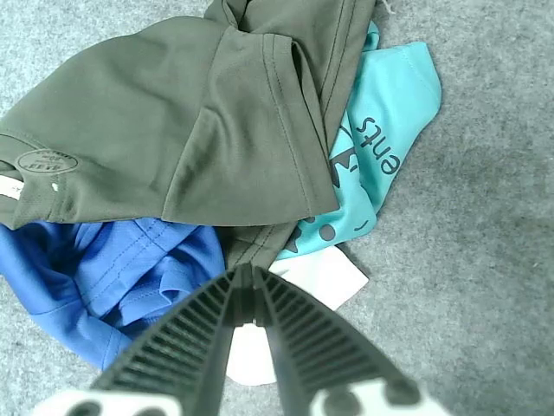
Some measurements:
the white shirt at (317,277) distance to camera ... 10.1 inches
the teal shirt at (381,139) depth from viewpoint ... 10.2 inches
real distance the blue shirt at (105,277) to the teal shirt at (381,139) ... 7.6 inches
point (434,365) minus point (223,269) depth ... 1.4 inches
